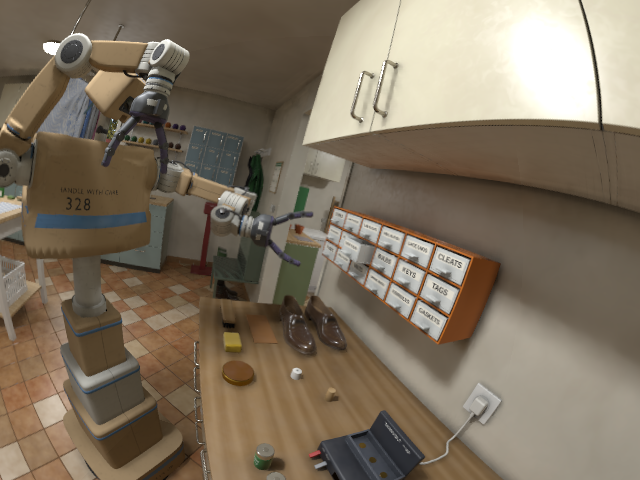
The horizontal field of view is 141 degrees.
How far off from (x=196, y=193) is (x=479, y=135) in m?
0.827

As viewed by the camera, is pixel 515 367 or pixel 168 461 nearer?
pixel 515 367

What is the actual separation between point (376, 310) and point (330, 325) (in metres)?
0.177

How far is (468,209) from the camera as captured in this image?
0.629 m

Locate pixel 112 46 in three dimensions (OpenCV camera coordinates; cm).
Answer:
(-44.2, -41.2, 31.2)

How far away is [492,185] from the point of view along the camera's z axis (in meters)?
0.563

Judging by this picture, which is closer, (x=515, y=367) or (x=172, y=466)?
(x=515, y=367)

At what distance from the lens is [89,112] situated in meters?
0.980

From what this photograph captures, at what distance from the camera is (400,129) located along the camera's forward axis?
17.91 inches

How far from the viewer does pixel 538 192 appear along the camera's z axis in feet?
1.451

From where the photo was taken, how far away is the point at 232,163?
10.087 feet

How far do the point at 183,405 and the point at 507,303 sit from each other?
1.716 m

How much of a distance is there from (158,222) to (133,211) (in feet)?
7.828

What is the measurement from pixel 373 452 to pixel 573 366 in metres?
0.451

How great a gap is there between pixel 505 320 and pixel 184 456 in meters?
1.487

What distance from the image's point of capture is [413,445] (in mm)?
343

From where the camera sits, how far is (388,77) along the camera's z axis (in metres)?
0.494

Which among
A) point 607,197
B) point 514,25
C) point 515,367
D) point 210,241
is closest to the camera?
point 514,25

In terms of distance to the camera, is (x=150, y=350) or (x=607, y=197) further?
(x=150, y=350)

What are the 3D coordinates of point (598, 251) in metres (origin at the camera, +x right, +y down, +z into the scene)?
(0.553, 0.023, 0.299)

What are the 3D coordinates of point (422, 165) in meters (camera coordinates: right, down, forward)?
(0.304, -0.221, 0.707)

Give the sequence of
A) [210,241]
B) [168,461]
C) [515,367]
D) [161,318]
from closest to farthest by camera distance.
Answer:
[515,367]
[168,461]
[161,318]
[210,241]

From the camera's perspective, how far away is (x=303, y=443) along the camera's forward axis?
0.432 m
